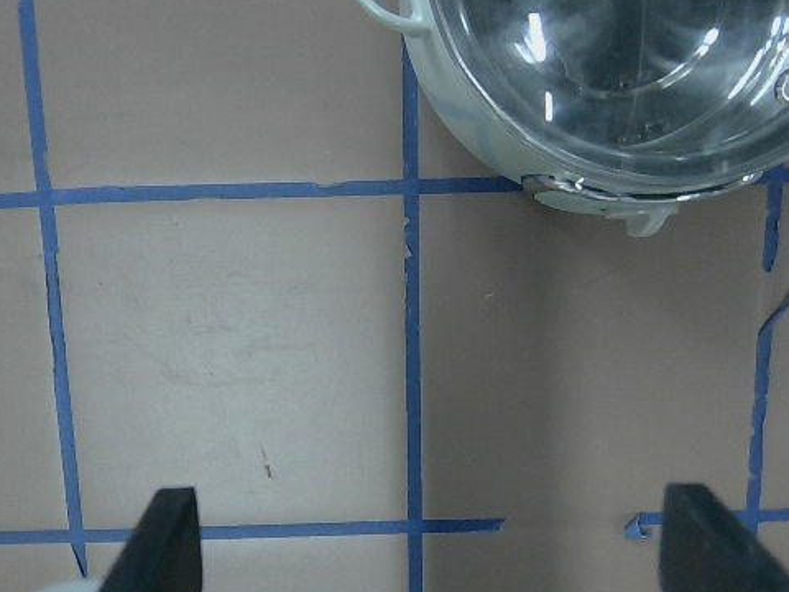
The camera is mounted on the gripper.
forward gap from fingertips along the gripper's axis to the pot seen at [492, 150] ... 27.7 centimeters
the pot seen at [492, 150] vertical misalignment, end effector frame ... up 7.5 centimeters
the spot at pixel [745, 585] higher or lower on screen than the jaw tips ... lower
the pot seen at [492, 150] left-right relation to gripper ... right
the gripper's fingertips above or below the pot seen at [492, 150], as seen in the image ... below
